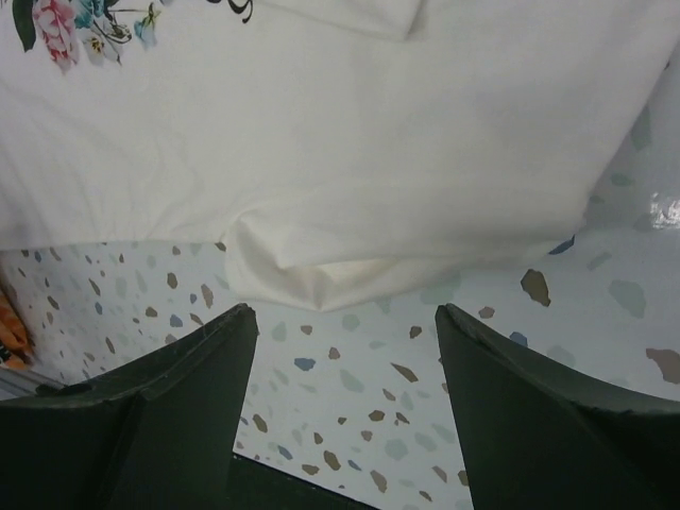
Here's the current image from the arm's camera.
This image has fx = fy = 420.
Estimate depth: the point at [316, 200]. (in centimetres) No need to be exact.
23 cm
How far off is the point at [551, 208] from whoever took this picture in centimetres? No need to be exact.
18 cm
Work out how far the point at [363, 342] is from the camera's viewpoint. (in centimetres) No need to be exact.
26 cm
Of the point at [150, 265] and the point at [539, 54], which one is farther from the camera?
the point at [150, 265]
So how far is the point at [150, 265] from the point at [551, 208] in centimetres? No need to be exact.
30 cm
